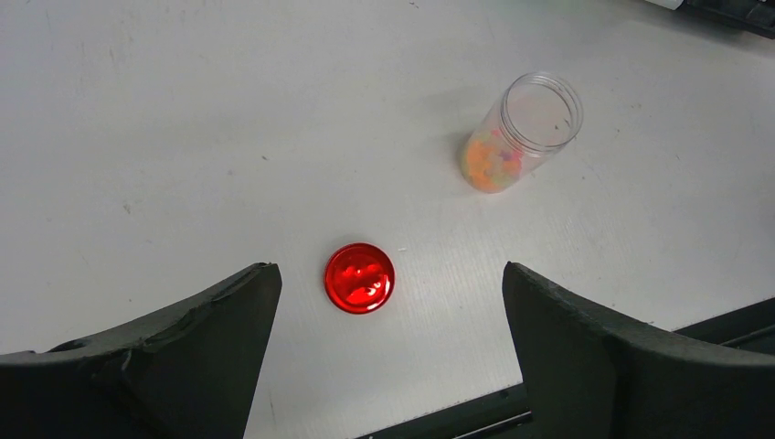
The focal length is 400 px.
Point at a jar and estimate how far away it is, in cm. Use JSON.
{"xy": [531, 123], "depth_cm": 29.7}
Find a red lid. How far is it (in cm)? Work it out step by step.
Pixel: (359, 278)
Opposite edges: (324, 278), (394, 278)
Apparent size = 394 - 324 = 70 px
Physical size ≈ 6.4 cm
Depth = focal length · physical size / apparent size = 400 · 6.4 / 70 = 36.6 cm
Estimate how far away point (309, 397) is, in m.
0.350
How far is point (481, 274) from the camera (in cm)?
38.7
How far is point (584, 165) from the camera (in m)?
0.421
